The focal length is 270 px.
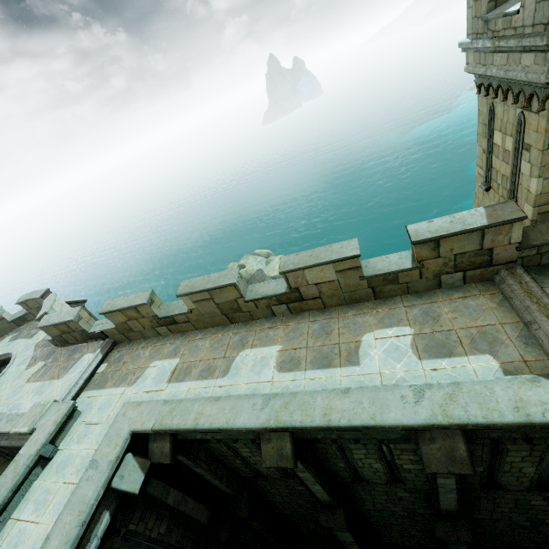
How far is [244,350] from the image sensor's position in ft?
28.5

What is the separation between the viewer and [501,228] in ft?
20.8

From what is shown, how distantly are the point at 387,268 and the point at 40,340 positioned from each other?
672 inches

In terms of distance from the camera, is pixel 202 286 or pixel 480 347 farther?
pixel 202 286

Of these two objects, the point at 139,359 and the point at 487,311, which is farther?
the point at 139,359

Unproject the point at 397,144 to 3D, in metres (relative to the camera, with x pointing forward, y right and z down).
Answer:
(74.56, 33.44, -35.30)

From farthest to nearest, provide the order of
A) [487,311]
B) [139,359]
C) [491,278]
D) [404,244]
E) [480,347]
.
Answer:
1. [404,244]
2. [139,359]
3. [491,278]
4. [487,311]
5. [480,347]

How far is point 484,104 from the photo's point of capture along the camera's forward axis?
832cm

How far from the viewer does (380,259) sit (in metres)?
7.86

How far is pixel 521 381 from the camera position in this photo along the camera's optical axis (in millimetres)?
4746

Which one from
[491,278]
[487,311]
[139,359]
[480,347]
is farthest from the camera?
[139,359]

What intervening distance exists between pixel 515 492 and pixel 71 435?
12612mm

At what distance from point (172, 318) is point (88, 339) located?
15.8ft

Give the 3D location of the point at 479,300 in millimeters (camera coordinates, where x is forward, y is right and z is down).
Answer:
(6887, 5154, 656)

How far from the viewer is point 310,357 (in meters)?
7.53

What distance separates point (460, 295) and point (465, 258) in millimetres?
993

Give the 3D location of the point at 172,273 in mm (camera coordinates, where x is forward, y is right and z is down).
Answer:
(69812, -25852, -327)

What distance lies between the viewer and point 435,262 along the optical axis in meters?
7.14

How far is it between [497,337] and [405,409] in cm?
290

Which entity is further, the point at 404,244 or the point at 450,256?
the point at 404,244

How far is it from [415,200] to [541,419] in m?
63.9

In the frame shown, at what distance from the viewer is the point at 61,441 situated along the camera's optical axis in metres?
8.61

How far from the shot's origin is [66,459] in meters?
8.01
